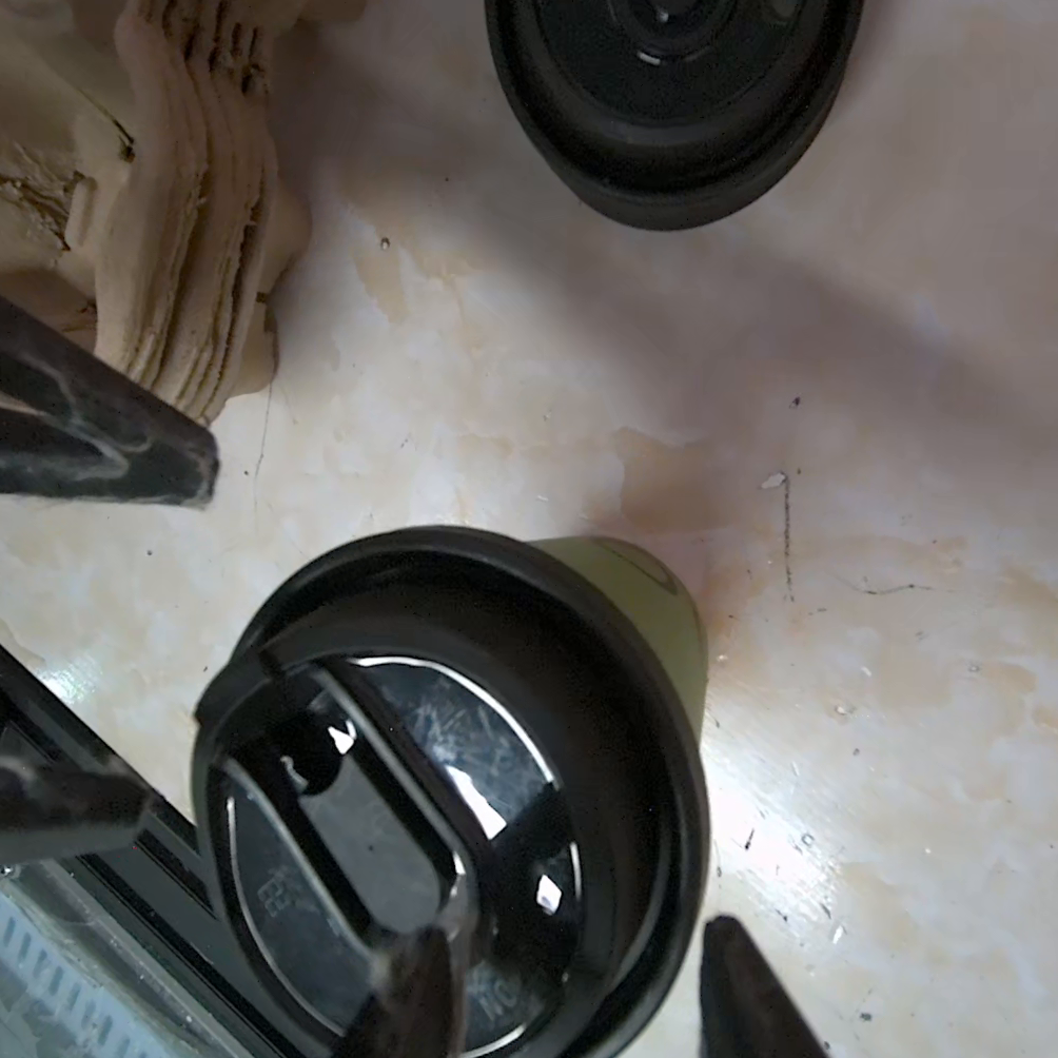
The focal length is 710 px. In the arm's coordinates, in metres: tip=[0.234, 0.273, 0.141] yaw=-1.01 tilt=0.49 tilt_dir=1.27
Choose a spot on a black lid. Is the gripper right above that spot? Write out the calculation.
Black lid: at (667, 61)
Going straight down, the gripper lands at: (579, 926)
Error right in the picture ≈ -0.004 m
Error up in the picture ≈ 0.146 m
Picture right, in the arm's axes = (cos(yaw), sin(yaw)) = (cos(-1.01), sin(-1.01)) = (0.532, -0.847)
Picture up, in the arm's axes = (-sin(yaw), cos(yaw)) = (0.847, 0.532)
Move = error right × picture right + error up × picture up = -0.004 × (0.532, -0.847) + 0.146 × (0.847, 0.532) = (0.122, 0.081) m
Target = tip + move = (0.234, 0.273) + (0.122, 0.081) = (0.356, 0.354) m
Distance to move = √(0.122² + 0.081²) = 0.146 m
Lined up (within 0.02 m)? 0.146 ≥ 0.02, so no
